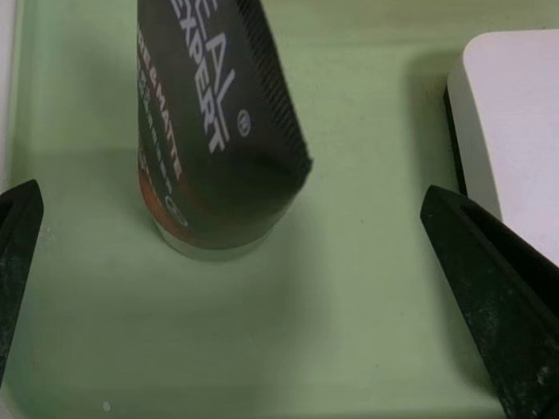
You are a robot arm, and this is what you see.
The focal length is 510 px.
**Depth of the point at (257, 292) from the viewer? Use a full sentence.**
From where the picture was taken, the point at (257, 292) is about 0.182m away.

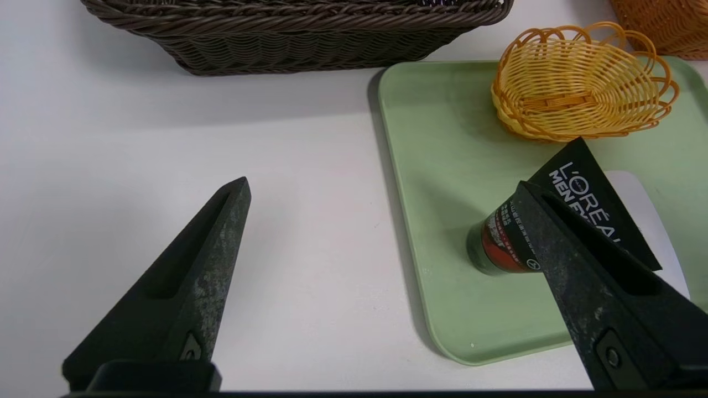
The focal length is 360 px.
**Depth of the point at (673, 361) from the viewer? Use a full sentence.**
From where the picture was taken, the point at (673, 361) is about 0.061m away.

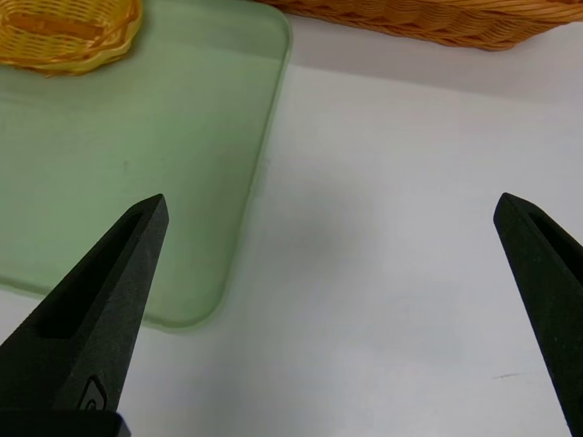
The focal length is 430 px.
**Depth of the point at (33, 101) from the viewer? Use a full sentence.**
From where the picture was taken, the point at (33, 101) is about 0.357m away.

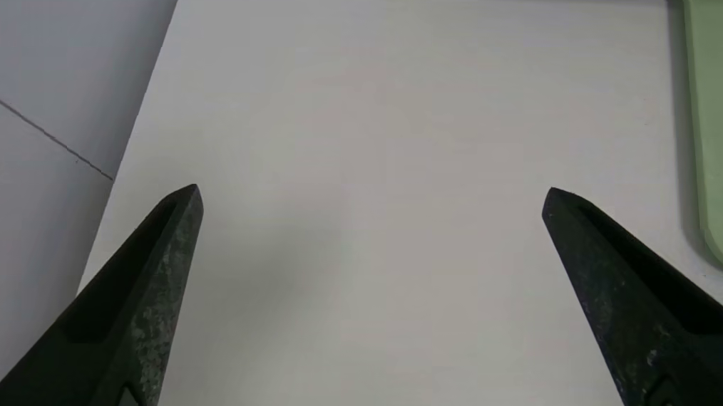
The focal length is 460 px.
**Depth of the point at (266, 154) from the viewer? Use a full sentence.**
From where the picture was taken, the point at (266, 154) is about 0.358m away.

